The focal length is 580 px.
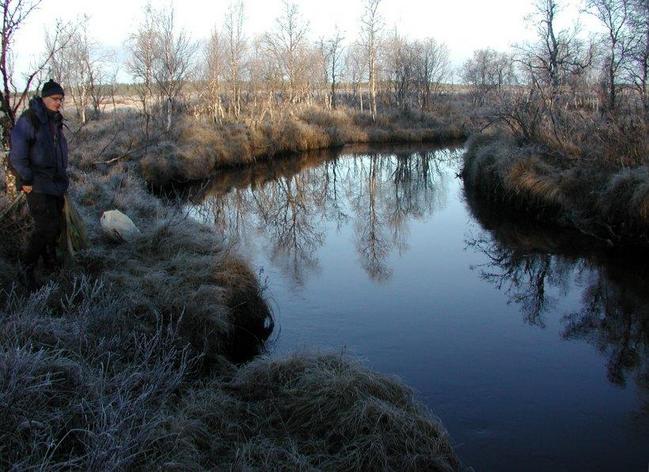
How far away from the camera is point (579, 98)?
18.1 meters

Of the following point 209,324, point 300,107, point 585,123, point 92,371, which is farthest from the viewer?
point 300,107

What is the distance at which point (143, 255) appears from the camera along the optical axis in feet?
23.0

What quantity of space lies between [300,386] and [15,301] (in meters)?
2.30

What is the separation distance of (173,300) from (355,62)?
134 feet

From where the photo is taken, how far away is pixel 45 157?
17.8ft

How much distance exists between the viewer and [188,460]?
3.36 m

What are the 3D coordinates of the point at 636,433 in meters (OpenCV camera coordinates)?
(2.60, 1.65, 4.88)

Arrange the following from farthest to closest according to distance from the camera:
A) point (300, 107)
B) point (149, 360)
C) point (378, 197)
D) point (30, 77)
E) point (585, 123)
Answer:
1. point (300, 107)
2. point (378, 197)
3. point (585, 123)
4. point (30, 77)
5. point (149, 360)

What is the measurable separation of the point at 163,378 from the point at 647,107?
11.6 m

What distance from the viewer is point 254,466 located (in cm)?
365

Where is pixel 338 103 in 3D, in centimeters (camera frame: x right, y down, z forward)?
(98, -924, 4072)

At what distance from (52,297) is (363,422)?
116 inches

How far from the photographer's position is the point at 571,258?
31.9ft

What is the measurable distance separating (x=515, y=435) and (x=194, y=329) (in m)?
3.04

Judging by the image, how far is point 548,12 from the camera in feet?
84.7

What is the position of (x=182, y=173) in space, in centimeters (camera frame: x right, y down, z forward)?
(-420, -185, 1727)

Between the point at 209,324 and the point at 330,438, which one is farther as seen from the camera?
the point at 209,324

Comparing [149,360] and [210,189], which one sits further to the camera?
[210,189]

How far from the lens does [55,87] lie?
5305 mm

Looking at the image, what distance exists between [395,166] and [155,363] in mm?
19404

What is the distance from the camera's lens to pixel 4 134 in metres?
7.55

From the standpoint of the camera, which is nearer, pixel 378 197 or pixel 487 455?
pixel 487 455
